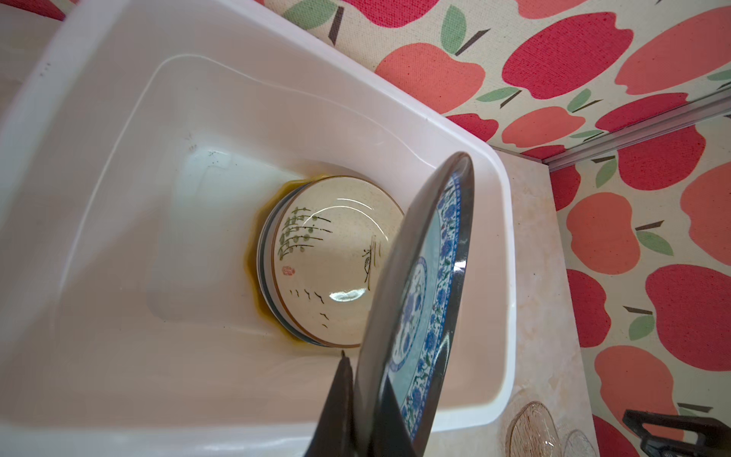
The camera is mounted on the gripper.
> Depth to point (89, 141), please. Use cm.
13.3cm
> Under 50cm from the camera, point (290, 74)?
yes
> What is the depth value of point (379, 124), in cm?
23.8cm
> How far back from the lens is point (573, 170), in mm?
690mm
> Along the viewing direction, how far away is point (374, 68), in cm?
35.9cm
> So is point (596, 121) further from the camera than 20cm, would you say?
yes
